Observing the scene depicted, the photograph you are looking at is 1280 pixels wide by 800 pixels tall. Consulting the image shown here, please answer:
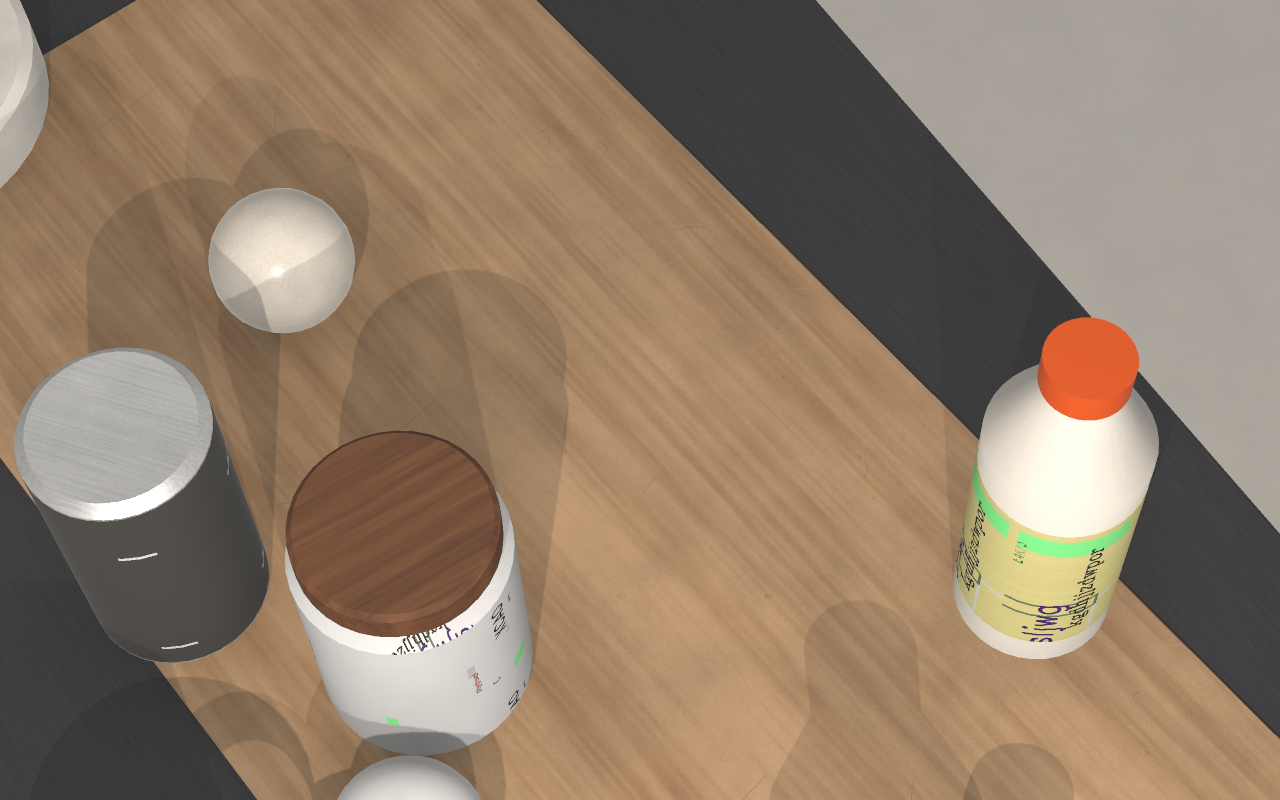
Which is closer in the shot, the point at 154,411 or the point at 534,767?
the point at 154,411

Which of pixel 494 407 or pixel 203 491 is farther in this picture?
pixel 494 407

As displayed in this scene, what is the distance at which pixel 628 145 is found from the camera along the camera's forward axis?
0.987 m

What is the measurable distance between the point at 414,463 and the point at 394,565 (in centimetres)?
3.8

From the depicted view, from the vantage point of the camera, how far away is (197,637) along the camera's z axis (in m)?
0.856

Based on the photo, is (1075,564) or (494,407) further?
(494,407)

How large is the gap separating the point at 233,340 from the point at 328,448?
6.5 centimetres

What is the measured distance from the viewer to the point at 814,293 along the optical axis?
0.947m

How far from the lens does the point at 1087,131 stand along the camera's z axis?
208.7 centimetres

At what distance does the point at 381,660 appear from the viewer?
0.776m

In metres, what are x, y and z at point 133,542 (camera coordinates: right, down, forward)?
(-0.168, 0.047, 0.786)

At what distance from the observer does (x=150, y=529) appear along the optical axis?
0.783 meters

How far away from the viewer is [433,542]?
2.523 feet

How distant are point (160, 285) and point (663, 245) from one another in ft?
0.669

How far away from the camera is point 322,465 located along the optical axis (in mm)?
785

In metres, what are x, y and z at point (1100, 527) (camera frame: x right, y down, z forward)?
(0.151, 0.042, 0.777)

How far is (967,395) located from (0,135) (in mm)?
403

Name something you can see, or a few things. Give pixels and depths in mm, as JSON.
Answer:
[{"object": "can", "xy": [144, 502], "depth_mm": 772}, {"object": "ball", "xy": [281, 260], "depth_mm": 901}]
